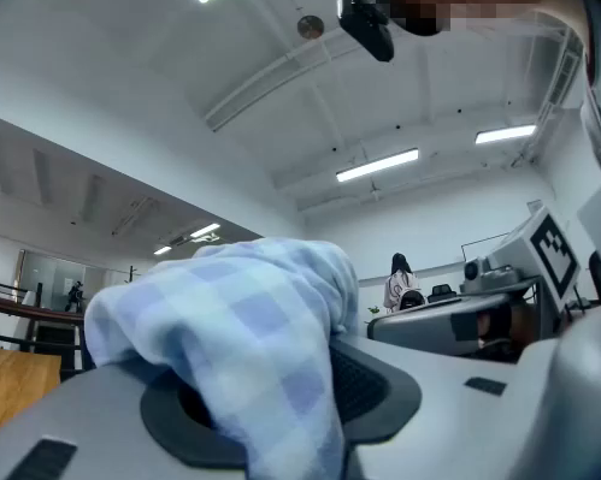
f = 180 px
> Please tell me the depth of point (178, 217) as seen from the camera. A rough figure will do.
Close to 4.1 m.
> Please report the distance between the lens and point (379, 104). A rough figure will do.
Somewhere near 2.1 m.
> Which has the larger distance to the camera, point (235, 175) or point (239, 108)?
Point (235, 175), it's more distant.
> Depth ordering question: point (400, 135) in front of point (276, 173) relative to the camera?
yes
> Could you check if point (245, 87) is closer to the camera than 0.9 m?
no
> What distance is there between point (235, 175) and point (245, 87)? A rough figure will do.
Just about 1.1 m.
